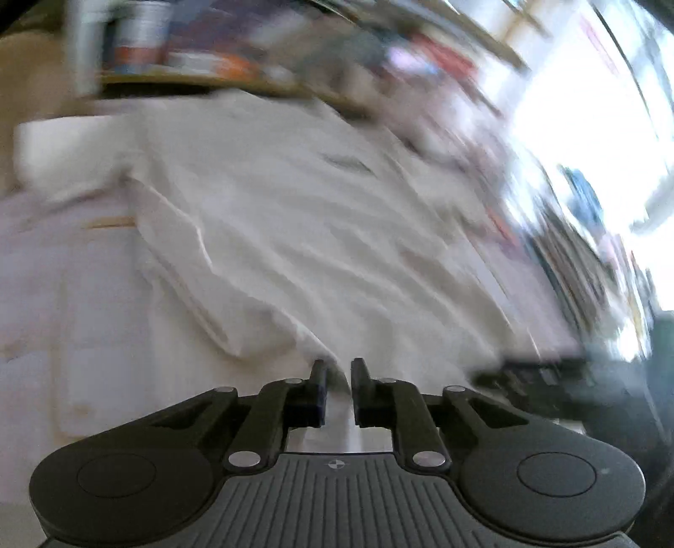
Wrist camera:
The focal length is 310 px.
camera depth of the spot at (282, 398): 86mm.
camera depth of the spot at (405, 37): 541mm.
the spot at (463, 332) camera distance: 318mm.
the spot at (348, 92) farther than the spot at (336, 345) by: 314mm.
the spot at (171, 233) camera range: 245mm.
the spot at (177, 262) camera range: 230mm.
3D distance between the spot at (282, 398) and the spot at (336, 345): 168mm.
